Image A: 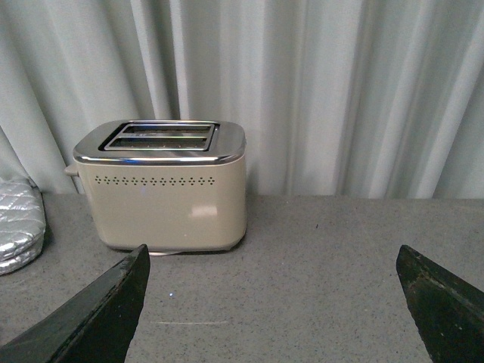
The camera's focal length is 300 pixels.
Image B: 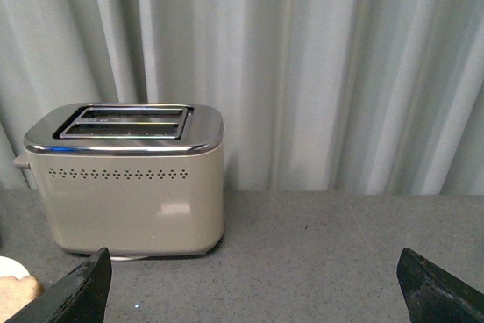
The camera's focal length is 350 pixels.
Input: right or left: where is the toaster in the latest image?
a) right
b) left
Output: b
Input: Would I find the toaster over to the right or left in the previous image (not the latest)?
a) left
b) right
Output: a
